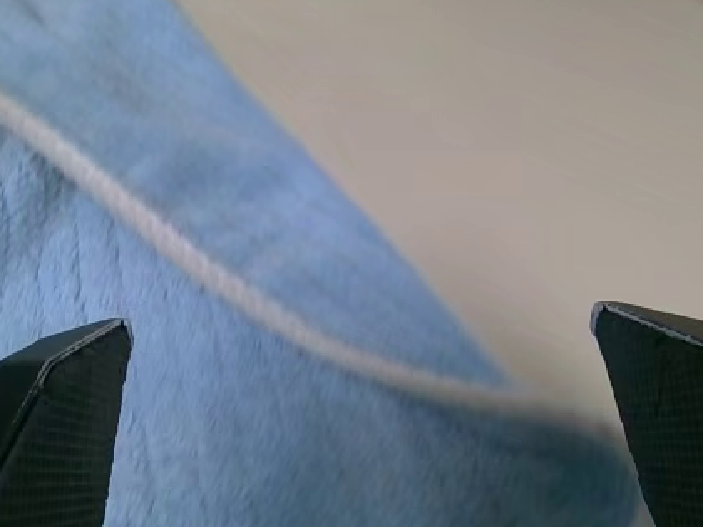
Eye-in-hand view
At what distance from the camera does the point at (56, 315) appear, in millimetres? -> That's 172 millimetres.
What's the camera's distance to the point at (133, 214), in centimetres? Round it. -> It's roughly 20 centimetres from the lens.
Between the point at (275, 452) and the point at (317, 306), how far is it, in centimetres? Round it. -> About 5 centimetres apart.
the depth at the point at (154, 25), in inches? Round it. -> 11 inches.
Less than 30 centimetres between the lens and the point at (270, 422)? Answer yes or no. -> yes
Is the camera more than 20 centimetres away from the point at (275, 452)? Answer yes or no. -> no
